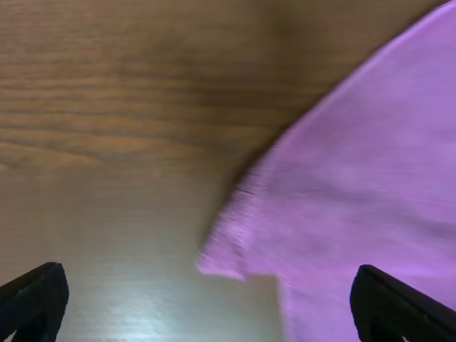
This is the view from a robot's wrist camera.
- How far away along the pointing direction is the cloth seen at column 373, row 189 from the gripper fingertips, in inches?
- about 5.4 in
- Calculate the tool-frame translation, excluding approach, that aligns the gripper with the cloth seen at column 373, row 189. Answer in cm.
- right by 12.9 cm, down by 4.4 cm
